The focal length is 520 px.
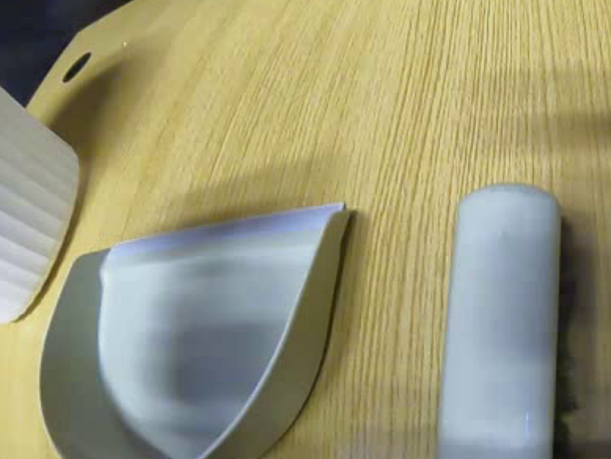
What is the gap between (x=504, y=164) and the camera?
0.21m

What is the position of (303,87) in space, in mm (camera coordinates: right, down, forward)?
(-6, -98, 305)

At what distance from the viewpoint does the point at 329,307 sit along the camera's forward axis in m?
0.22

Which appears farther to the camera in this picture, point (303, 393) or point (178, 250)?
point (178, 250)

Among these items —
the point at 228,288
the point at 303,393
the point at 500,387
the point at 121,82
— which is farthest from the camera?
the point at 121,82

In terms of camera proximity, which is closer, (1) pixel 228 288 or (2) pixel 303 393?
(2) pixel 303 393

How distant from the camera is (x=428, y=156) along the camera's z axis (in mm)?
232

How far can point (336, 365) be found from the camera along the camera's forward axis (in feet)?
0.68

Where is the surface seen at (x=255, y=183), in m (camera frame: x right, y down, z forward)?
(-0.030, -0.029, 0.284)

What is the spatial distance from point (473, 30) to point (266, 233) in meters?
0.17

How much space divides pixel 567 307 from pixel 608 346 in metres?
0.02

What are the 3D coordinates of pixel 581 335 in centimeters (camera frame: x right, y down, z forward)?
(9.8, 4.5, 15.8)

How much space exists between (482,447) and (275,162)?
205 mm

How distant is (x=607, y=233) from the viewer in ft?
0.56

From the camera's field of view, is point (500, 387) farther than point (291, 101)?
No

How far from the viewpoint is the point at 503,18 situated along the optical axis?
0.25 meters

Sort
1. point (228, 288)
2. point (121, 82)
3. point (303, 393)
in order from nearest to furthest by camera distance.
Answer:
point (303, 393), point (228, 288), point (121, 82)

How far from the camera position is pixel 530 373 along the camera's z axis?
0.13m

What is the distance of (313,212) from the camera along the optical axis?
0.25 metres

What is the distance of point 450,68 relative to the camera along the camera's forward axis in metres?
0.25

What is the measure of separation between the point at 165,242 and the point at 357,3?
220 millimetres

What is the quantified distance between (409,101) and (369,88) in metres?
0.03

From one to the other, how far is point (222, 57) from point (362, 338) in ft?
0.93
